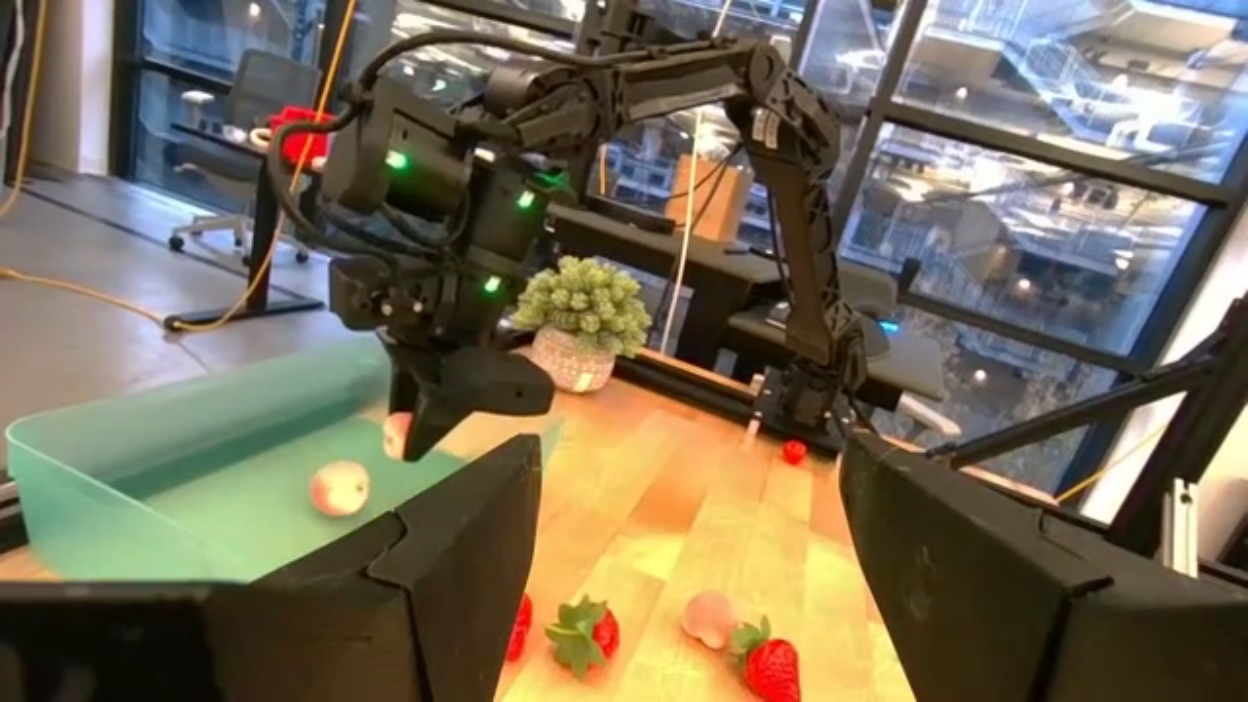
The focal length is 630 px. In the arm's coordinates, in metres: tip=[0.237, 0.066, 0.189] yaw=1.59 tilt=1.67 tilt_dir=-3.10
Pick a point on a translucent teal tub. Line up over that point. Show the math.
Translucent teal tub: pixel (162, 474)
Where the gripper would land: below the picture
Offset right in the picture ~ -0.237 m
Offset up in the picture ~ 0.236 m
Picture right, in the arm's axes = (cos(yaw), sin(yaw)) = (cos(1.59), sin(1.59)) = (-0.019, 1.000)
Picture up, in the arm's axes = (-sin(yaw), cos(yaw)) = (-1.000, -0.019)
Move = offset right * picture right + offset up * picture up = -0.237 * (-0.019, 1.000) + 0.236 * (-1.000, -0.019) = (-0.231, -0.241) m
New position = tip + move = (0.237, 0.066) + (-0.231, -0.241) = (0.006, -0.175) m
Distance to move = sqrt((-0.231)**2 + (-0.241)**2) = 0.334 m
Lined up to begin with (within 0.02 m)? 0.334 >= 0.02, so no
